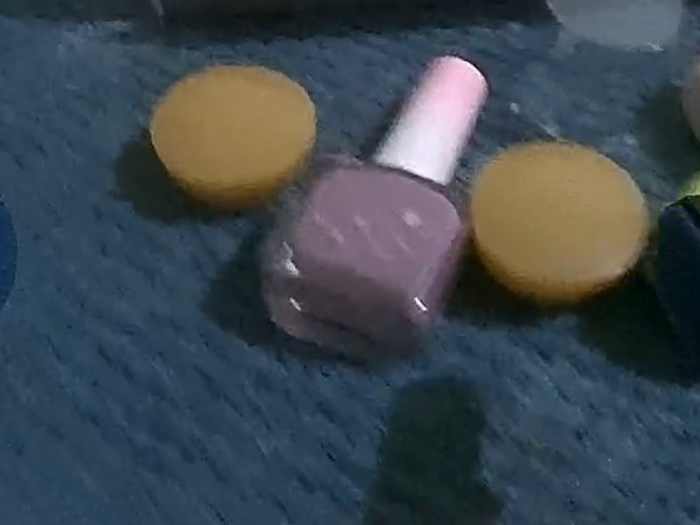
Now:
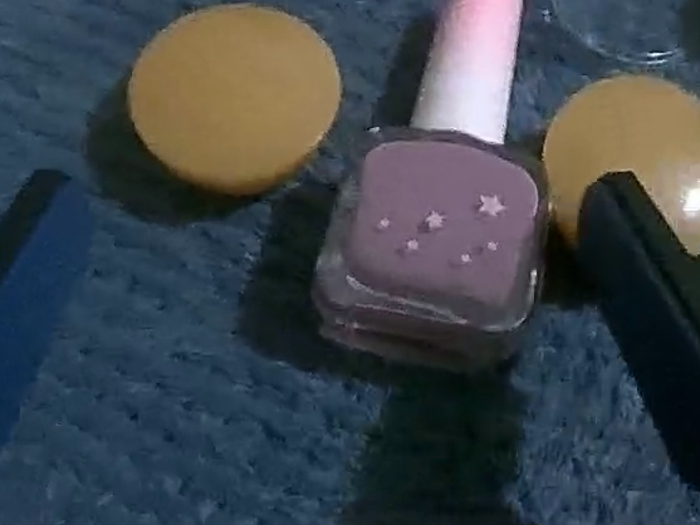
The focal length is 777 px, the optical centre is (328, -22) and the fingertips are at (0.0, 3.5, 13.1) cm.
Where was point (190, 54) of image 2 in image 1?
[201, 100]
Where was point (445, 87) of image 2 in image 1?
[398, 138]
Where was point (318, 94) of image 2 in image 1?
[295, 134]
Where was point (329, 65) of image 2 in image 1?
[309, 115]
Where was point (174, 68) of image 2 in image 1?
[187, 109]
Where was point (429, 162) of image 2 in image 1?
[367, 184]
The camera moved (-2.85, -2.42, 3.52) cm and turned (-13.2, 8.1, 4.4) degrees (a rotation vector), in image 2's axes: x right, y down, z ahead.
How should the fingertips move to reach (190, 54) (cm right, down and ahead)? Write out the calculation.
Match in image 1: (201, 100)
Lens distortion: small
Corrected for the turn = (201, 100) rotated by (13.2, -8.1, -4.4) degrees = (90, -65)
Parallax in y = -65 − 54 = -119 px
Pixels from centre = -65 − (-22) = -43 px
Depth = (focal length × move down − pixels from centre × move ahead) / parallax = (777 × (-2.42) − (-43) × 3.52) / (-119) = (-1880.34 − (-151.36)) / (-119) = -1728.98 / (-119) = 14.5 cm
Right of the camera = (x − centre x) × depth / focal length = (190 − 328) × 14.5 / 777 = -2.6 cm
Down from the camera = (y − centre y) × depth / focal length = (54 − (-22)) × 14.5 / 777 = 1.4 cm
Offset = (right, down, depth) − fingertips = (-2.6, 1.4, 14.5) − (0.0, 3.5, 13.1) = (-2.6, -2.1, 1.4) cm
Between the fingers? no
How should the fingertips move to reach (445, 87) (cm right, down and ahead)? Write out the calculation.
Match in image 1: (398, 138)
Lens distortion: small
Corrected for the turn = (398, 138) rotated by (13.2, -8.1, -4.4) degrees = (292, -45)
Parallax in x = 292 − 445 = -153 px
Pixels from centre = 292 − 328 = -36 px
Depth = (focal length × move right − pixels from centre × move ahead) / parallax = (777 × (-2.85) − (-36) × 3.52) / (-153) = (-2214.45 − (-126.72)) / (-153) = -2087.73 / (-153) = 13.6 cm
Right of the camera = (x − centre x) × depth / focal length = (445 − 328) × 13.6 / 777 = 2.0 cm
Down from the camera = (y − centre y) × depth / focal length = (87 − (-22)) × 13.6 / 777 = 1.9 cm
Offset = (right, down, depth) − fingertips = (2.0, 1.9, 13.6) − (0.0, 3.5, 13.1) = (2.0, -1.6, 0.5) cm
Between the fingers? maybe
